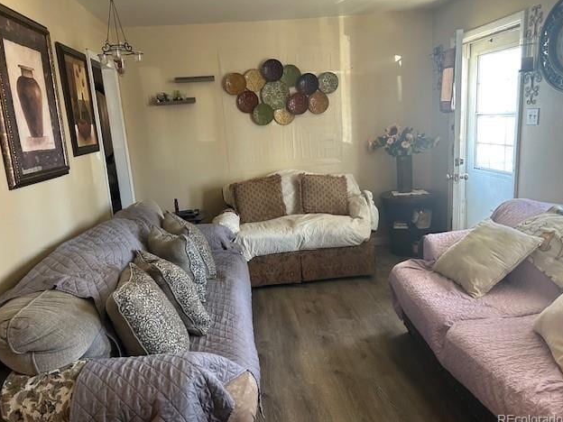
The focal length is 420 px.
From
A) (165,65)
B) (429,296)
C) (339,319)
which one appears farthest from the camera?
(165,65)

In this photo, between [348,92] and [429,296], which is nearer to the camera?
[429,296]

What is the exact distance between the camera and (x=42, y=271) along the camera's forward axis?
1.81 meters

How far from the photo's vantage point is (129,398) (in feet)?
4.28

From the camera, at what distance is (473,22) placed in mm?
3657

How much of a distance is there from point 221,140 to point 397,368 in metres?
2.86

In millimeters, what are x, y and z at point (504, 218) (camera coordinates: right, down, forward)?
(1410, 48, 2677)

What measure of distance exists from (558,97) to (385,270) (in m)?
1.98

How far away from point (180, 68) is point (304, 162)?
1.58 metres

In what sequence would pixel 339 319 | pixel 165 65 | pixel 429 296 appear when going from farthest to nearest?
pixel 165 65 > pixel 339 319 > pixel 429 296

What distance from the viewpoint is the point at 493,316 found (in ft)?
6.67

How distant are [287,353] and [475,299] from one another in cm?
116

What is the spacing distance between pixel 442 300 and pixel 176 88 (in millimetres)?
3278

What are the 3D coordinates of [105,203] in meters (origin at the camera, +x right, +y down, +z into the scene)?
(-1.43, -0.06, 3.44)

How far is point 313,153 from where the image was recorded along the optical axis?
4527 millimetres

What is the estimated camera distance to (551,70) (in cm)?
276

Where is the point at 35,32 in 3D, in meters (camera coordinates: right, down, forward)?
(-1.37, -1.00, 2.37)

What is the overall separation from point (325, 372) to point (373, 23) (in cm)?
350

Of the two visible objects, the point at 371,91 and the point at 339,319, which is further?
the point at 371,91

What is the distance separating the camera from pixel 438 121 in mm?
4492

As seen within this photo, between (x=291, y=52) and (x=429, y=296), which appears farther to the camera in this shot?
(x=291, y=52)

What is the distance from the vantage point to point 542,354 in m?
1.67

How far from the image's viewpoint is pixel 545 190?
117 inches
